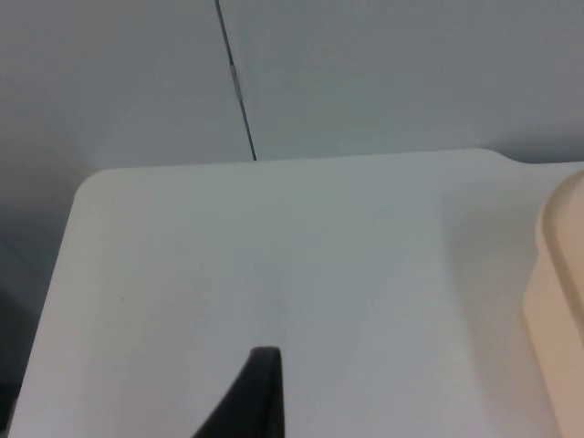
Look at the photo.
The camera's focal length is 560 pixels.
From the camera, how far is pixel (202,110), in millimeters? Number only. 612
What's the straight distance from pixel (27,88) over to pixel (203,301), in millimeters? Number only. 286
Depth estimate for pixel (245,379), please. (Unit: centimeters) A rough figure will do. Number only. 10
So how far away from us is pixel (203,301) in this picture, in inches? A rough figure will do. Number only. 23
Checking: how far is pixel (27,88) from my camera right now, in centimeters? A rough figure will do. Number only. 59
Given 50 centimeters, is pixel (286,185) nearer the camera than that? no
